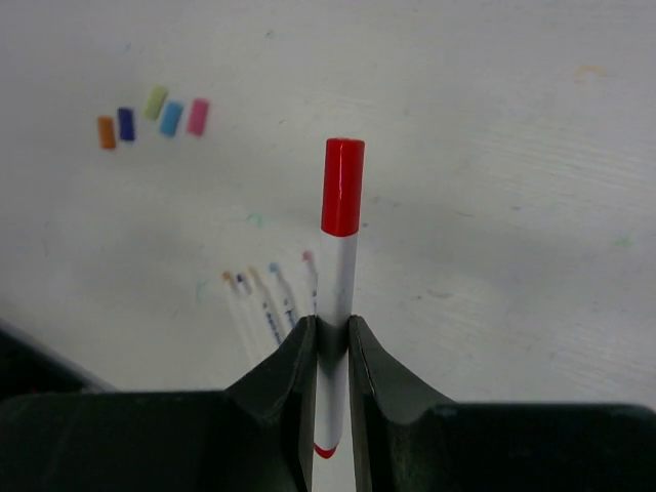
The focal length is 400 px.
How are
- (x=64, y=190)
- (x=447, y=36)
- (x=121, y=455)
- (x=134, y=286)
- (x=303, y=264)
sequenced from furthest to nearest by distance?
(x=64, y=190), (x=134, y=286), (x=303, y=264), (x=447, y=36), (x=121, y=455)

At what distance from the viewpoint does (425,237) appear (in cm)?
28.5

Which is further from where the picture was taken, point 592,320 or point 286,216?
point 286,216

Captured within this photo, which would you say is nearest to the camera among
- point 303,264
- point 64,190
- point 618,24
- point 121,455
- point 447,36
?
point 121,455

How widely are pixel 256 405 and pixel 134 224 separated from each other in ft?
1.238

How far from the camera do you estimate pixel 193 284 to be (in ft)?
1.235

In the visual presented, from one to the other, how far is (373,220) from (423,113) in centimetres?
8.2

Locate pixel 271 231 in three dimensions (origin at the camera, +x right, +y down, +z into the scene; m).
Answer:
(-0.054, -0.018, 0.336)

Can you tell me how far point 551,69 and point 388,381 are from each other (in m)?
0.242

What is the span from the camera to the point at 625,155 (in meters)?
0.233

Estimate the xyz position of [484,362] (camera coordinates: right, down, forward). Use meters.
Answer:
(0.102, 0.076, 0.278)

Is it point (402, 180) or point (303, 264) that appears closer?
point (402, 180)

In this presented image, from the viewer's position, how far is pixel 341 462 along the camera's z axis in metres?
0.333

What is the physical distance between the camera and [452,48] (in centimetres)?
26.4

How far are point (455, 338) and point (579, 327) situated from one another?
78mm

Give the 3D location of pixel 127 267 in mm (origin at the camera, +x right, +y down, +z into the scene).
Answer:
(-213, 15, 410)

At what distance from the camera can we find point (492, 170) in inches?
10.33

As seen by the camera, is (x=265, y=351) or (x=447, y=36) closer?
(x=447, y=36)

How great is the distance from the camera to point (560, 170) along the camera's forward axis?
247 mm

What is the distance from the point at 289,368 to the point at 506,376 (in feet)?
0.739

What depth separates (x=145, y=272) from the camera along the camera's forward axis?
0.401 metres

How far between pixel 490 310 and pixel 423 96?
152 millimetres

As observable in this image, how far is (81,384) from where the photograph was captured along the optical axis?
17.91 inches
